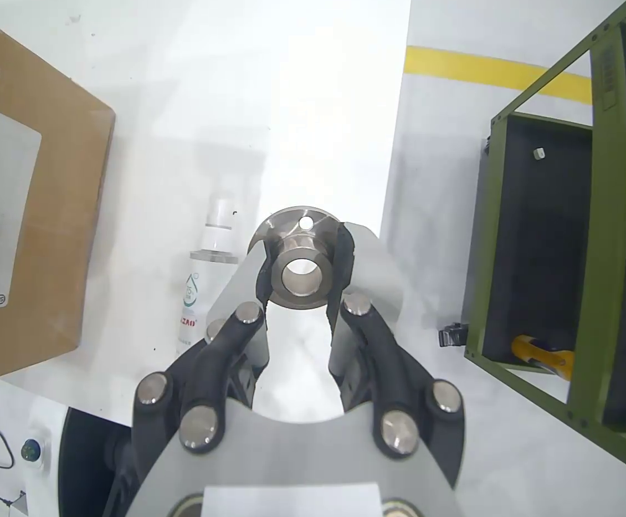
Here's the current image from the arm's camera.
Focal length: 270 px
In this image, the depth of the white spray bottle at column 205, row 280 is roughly 19.9 centimetres.
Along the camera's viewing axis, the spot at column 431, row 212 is 82.1 centimetres out.
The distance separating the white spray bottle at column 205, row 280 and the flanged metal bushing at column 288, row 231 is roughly 10.2 centimetres.
